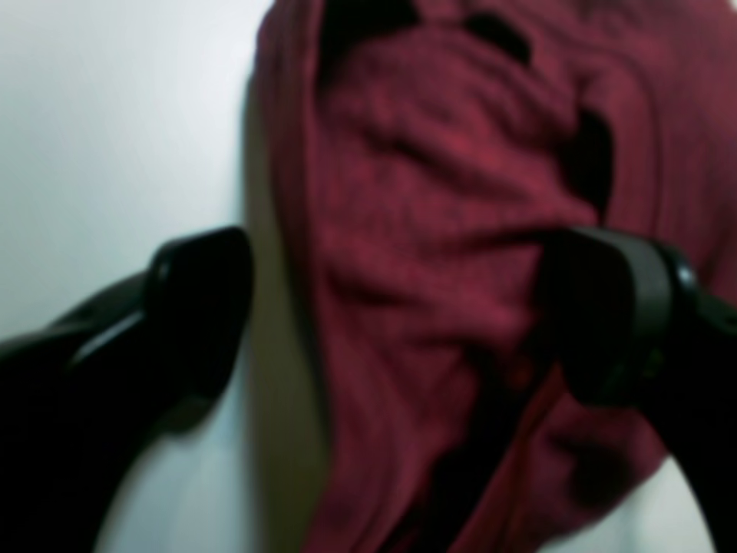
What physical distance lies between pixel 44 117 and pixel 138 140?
0.061 feet

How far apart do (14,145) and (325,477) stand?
104 millimetres

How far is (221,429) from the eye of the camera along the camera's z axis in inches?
4.04

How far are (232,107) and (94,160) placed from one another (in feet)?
0.112

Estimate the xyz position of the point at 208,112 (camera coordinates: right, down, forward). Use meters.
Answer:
(-0.040, -0.042, 0.110)

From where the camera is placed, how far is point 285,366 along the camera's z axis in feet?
0.352

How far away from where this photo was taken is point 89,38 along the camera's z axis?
0.337 ft

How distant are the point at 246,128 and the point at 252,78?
1.4 cm

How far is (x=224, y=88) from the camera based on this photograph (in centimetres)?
11.1

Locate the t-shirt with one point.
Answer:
[428,231]

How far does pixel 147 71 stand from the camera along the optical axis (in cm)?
10.6

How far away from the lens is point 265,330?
0.343ft

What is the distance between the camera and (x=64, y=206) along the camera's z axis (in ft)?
0.322

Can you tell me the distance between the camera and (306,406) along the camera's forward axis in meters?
0.109

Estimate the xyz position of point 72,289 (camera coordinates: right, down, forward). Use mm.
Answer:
(-65, 3, 97)
